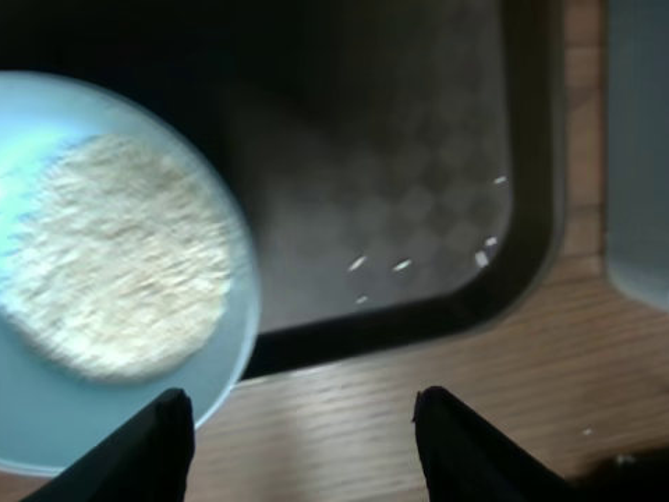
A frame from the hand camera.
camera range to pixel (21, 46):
0.142 m
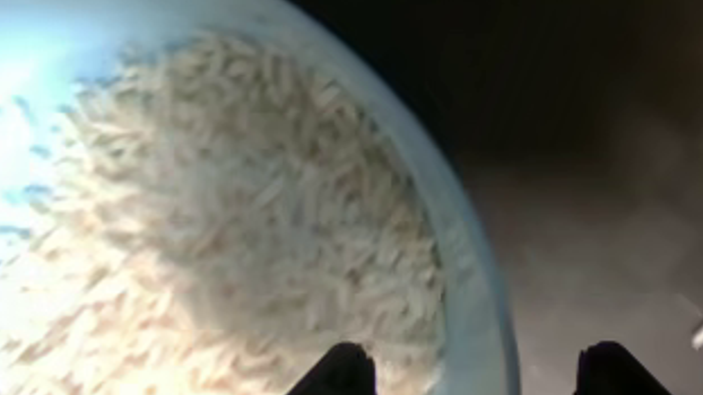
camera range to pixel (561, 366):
0.138 m
